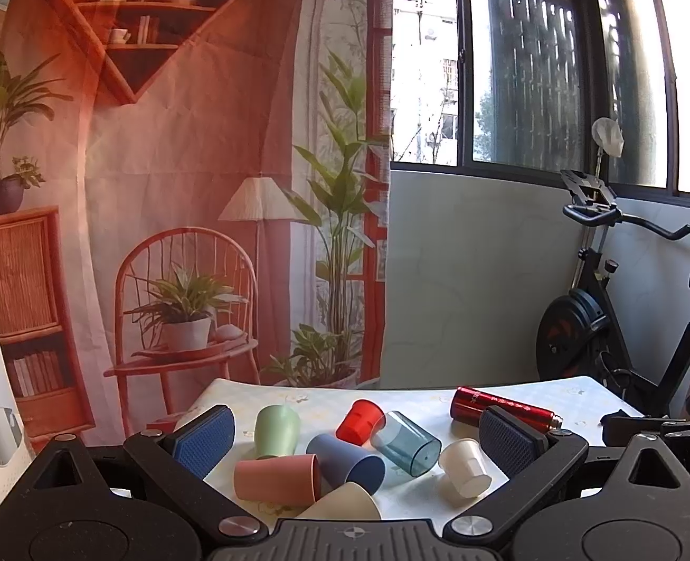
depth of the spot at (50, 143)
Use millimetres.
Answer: 684 millimetres
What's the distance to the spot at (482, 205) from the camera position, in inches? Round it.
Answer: 63 inches
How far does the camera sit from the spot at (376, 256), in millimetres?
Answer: 1348 millimetres
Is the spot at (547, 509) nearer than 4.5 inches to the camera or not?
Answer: yes
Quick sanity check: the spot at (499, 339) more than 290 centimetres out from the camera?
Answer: no
